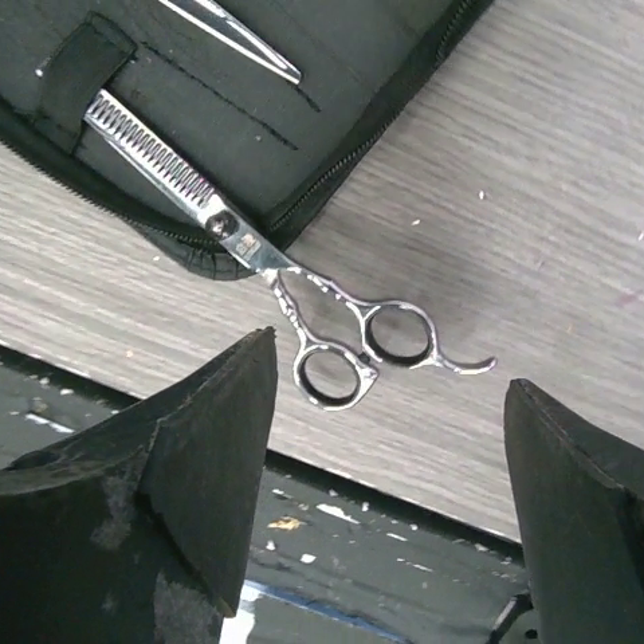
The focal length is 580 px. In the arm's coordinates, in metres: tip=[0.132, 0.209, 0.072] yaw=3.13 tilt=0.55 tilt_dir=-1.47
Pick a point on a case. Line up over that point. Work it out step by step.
Case: at (19, 59)
Spot straight below the gripper: (400, 314)
Error right in the image ≈ -0.117 m
Error up in the image ≈ 0.083 m
Image right, in the arm's axes = (cos(yaw), sin(yaw)) = (cos(3.13), sin(3.13)) = (-1.000, 0.012)
Image up, in the arm's axes = (-sin(yaw), cos(yaw)) = (-0.012, -1.000)
Move = error right × image right + error up × image up = -0.117 × (-1.000, 0.012) + 0.083 × (-0.012, -1.000) = (0.116, -0.084) m
Target = tip + move = (0.132, 0.209) + (0.116, -0.084) = (0.248, 0.125) m
Distance to move = √(0.116² + (-0.084)²) = 0.143 m
Lined up already (within 0.02 m)? 0.143 ≥ 0.02, so no
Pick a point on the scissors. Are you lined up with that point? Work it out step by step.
Scissors: at (110, 120)
Spot straight below the gripper: (400, 314)
Error right in the image ≈ -0.090 m
Error up in the image ≈ 0.065 m
Image right, in the arm's axes = (cos(yaw), sin(yaw)) = (cos(3.13), sin(3.13)) = (-1.000, 0.012)
Image up, in the arm's axes = (-sin(yaw), cos(yaw)) = (-0.012, -1.000)
Move = error right × image right + error up × image up = -0.090 × (-1.000, 0.012) + 0.065 × (-0.012, -1.000) = (0.089, -0.066) m
Target = tip + move = (0.132, 0.209) + (0.089, -0.066) = (0.221, 0.143) m
Distance to move = √(0.089² + (-0.066)²) = 0.111 m
Lined up (within 0.02 m)? 0.111 ≥ 0.02, so no
